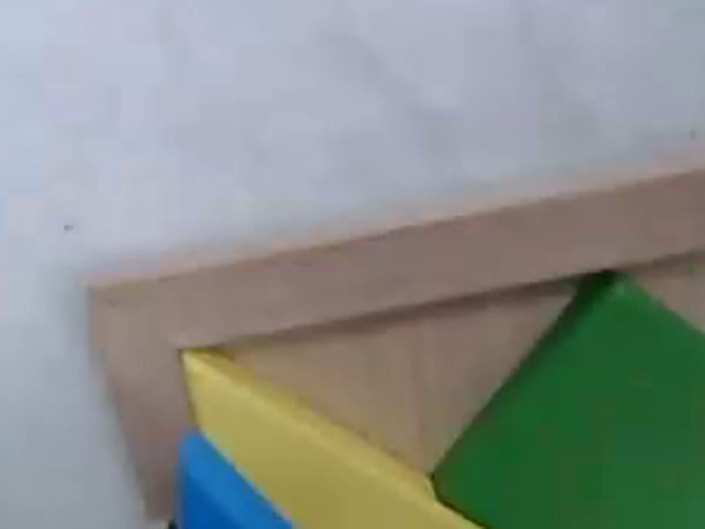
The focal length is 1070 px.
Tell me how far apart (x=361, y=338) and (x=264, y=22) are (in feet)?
0.132

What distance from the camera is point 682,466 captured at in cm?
13.6

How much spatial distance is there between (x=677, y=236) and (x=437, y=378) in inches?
1.33

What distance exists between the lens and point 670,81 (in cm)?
13.3

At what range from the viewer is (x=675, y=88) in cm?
13.3

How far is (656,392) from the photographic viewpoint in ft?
0.439

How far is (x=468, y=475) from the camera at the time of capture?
0.136 meters

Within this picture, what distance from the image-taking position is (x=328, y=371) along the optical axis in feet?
0.456

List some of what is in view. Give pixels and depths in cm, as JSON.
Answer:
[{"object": "wooden tray", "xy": [347, 266], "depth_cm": 12.9}]

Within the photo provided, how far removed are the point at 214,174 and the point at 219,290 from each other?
1.5 cm

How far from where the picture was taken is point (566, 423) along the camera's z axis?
0.441ft

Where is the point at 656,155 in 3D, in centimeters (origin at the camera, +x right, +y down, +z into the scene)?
(3.6, -1.3, 13.5)

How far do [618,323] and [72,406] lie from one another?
71 millimetres

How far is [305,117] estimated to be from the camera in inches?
5.21

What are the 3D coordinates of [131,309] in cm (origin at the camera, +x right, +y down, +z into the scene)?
(-2.7, 0.5, 12.9)
